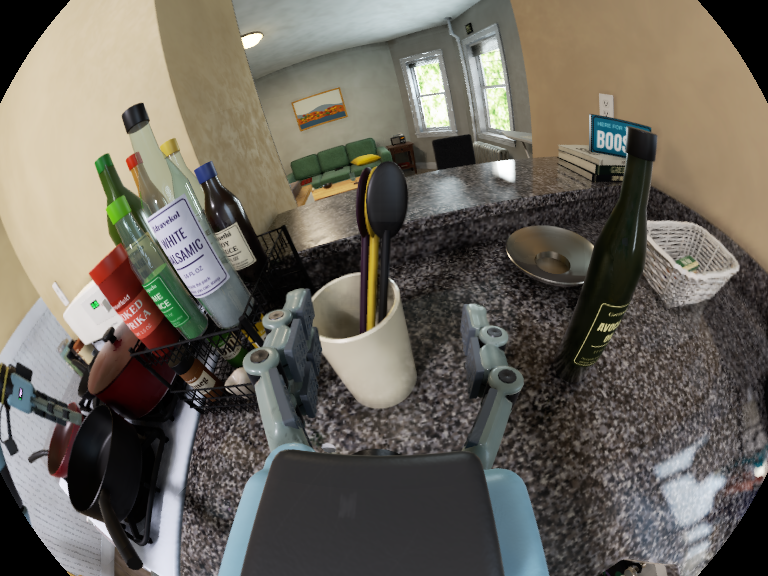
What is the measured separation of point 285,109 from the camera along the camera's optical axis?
3576mm

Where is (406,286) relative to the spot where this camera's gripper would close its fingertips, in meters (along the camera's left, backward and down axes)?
(-0.041, -0.355, -0.024)

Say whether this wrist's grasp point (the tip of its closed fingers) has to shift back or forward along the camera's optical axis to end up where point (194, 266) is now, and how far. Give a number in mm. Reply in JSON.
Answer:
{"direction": "forward", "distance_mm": 65}

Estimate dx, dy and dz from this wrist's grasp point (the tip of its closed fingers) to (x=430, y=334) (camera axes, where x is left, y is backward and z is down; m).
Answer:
(-0.071, -0.252, 0.052)

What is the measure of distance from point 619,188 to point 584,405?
0.645 metres

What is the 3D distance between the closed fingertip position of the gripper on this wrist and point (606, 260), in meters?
0.197

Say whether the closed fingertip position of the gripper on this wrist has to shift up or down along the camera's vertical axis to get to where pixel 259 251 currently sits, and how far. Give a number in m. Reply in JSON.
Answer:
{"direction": "up", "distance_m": 0.073}

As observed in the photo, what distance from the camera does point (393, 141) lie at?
13.186ft

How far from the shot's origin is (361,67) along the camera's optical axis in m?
3.297

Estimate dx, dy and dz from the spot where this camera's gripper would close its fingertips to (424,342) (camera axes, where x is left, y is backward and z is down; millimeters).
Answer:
(-60, -242, 63)

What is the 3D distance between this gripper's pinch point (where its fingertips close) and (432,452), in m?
0.212

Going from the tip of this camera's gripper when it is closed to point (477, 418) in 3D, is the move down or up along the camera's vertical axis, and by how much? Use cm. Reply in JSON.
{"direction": "down", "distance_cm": 2.3}

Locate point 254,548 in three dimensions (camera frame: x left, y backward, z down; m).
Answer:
(0.016, -0.016, 0.031)

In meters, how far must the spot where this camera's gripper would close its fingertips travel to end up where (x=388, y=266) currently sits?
0.124

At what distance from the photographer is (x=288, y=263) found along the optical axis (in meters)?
0.510

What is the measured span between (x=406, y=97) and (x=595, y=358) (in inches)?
192.82

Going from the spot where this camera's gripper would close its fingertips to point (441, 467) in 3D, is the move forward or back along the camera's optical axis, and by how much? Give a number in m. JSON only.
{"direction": "back", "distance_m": 0.116}

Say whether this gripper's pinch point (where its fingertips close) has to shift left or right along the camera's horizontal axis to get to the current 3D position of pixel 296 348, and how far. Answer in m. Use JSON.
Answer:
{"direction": "left", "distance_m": 0.037}

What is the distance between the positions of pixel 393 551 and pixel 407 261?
55.6 centimetres

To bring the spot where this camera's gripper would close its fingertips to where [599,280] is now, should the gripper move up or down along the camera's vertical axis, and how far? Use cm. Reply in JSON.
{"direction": "up", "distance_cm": 2.8}
